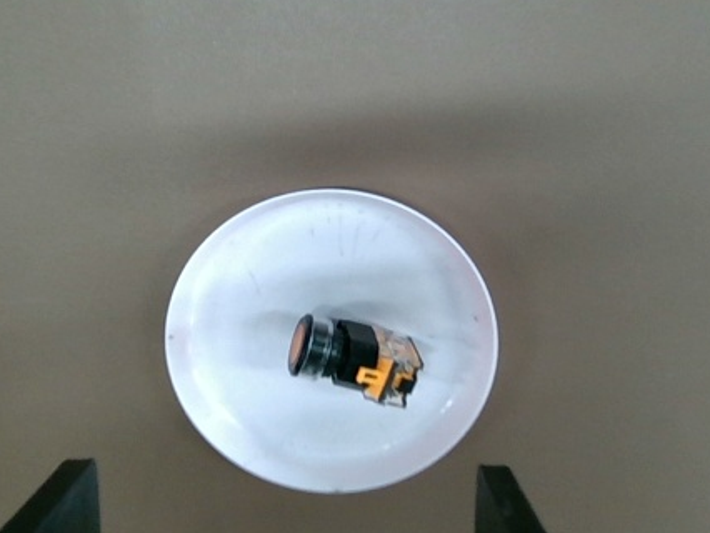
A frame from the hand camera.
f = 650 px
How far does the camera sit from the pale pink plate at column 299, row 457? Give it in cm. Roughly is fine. 40 cm
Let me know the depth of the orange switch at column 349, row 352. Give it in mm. 343 mm
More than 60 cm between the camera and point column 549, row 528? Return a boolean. False
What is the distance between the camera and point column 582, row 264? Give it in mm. 363 mm
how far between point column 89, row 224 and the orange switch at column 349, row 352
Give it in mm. 162 mm
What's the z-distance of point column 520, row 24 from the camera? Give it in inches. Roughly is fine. 13 in
